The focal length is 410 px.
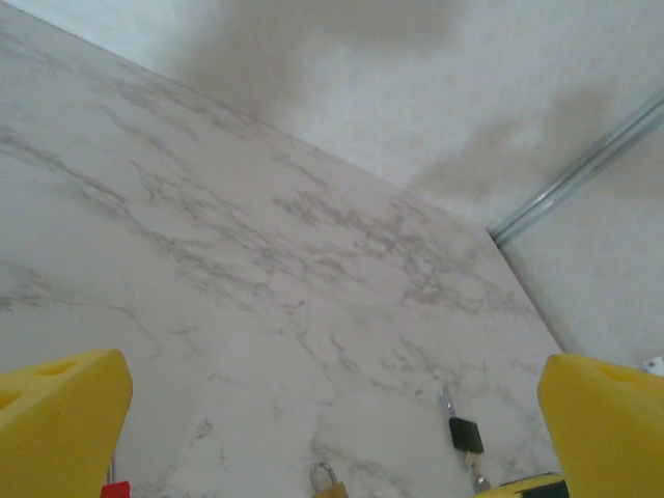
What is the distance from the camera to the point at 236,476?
25.2 centimetres

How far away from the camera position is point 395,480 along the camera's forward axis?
1.053ft

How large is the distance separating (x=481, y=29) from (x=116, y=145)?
0.479m

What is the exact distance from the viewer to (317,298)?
408 millimetres

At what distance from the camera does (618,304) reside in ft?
2.277

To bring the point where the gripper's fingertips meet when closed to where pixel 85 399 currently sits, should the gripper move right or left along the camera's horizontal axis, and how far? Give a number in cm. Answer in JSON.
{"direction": "left", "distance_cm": 4.9}

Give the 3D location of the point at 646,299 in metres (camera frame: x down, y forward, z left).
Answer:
(0.086, 0.665, -0.523)

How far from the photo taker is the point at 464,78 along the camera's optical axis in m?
0.594

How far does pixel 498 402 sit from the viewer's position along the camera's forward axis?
0.480 metres

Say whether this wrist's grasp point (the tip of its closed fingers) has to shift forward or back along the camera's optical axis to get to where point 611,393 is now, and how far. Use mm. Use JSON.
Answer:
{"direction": "back", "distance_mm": 24}

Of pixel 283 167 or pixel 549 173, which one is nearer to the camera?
pixel 283 167

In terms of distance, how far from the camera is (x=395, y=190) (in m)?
0.720

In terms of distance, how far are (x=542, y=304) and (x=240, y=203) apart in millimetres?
654

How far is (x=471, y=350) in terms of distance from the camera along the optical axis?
52.1cm

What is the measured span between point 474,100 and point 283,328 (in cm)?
48.2

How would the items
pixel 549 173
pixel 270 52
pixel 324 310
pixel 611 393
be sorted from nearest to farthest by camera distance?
1. pixel 611 393
2. pixel 324 310
3. pixel 270 52
4. pixel 549 173

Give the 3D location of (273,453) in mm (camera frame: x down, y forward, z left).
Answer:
(141, 276, 39)

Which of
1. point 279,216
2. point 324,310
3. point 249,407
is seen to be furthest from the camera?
point 279,216

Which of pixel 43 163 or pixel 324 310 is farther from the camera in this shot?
pixel 324 310

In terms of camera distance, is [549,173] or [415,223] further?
[549,173]

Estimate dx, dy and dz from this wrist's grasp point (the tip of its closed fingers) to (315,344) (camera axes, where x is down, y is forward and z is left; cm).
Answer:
(5.8, 27.0, 1.4)

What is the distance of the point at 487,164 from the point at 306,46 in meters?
0.404

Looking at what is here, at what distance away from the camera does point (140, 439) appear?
234 millimetres

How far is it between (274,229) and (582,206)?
2.141ft

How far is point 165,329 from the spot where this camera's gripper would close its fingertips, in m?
0.229

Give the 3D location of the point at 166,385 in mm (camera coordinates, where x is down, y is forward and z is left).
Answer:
(90, 263, 107)

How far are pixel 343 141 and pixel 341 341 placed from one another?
35.9 centimetres
